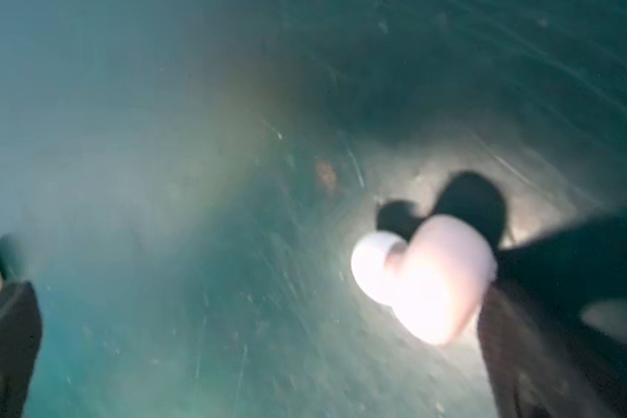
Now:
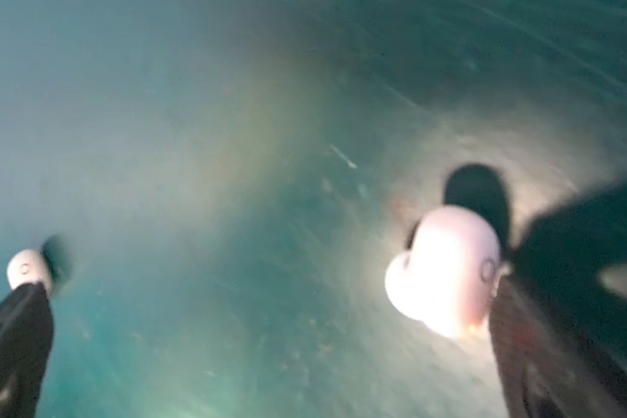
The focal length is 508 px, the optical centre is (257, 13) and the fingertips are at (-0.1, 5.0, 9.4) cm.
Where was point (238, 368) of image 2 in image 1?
[182, 353]
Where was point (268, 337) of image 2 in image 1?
[209, 318]
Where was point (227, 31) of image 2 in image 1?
[164, 13]
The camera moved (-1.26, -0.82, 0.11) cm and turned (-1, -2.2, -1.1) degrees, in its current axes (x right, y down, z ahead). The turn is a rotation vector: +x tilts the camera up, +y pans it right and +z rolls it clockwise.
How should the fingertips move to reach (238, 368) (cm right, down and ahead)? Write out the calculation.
Match in image 1: (182, 353)
Lens distortion: small
With the camera's turn undone = (182, 353) rotated by (1, 2.2, 1.1) degrees = (196, 337)
Shift in x = 196 - 238 = -42 px
Pixels from centre = 196 - 257 = -61 px
Depth = (focal length * move right - pixels from centre * move ahead) / shift = (508 * (-1.26) - (-61) * 0.11) / (-42) = (-640.08 - (-6.71)) / (-42) = -633.37 / (-42) = 15.1 cm
Right of the camera ≈ -0.6 cm
Down from the camera ≈ 9.9 cm
Offset = (right, down, depth) - fingertips = (-0.6, 9.9, 15.1) - (-0.1, 5.0, 9.4) = (-0.5, 4.9, 5.7) cm
Between the fingers? no
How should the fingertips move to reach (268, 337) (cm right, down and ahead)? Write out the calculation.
Match in image 1: (209, 318)
Lens distortion: small
With the camera's turn undone = (209, 318) rotated by (1, 2.2, 1.1) degrees = (223, 304)
Shift in x = 223 - 268 = -45 px
Pixels from centre = 223 - 257 = -34 px
Depth = (focal length * move right - pixels from centre * move ahead) / shift = (508 * (-1.26) - (-34) * 0.11) / (-45) = (-640.08 - (-3.74)) / (-45) = -636.34 / (-45) = 14.1 cm
Right of the camera ≈ 0.3 cm
Down from the camera ≈ 8.5 cm
Offset = (right, down, depth) - fingertips = (0.3, 8.5, 14.1) - (-0.1, 5.0, 9.4) = (0.4, 3.5, 4.7) cm
Between the fingers? no
